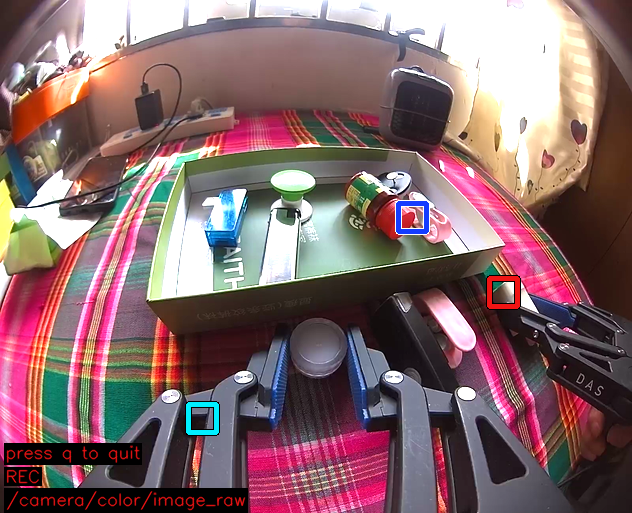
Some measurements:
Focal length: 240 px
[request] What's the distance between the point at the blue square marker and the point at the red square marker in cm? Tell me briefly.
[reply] It's about 9.4 cm.
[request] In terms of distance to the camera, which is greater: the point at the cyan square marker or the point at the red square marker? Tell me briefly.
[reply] My answer is the point at the red square marker.
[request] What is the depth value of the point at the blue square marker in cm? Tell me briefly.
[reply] I'd estimate 17.3 cm.
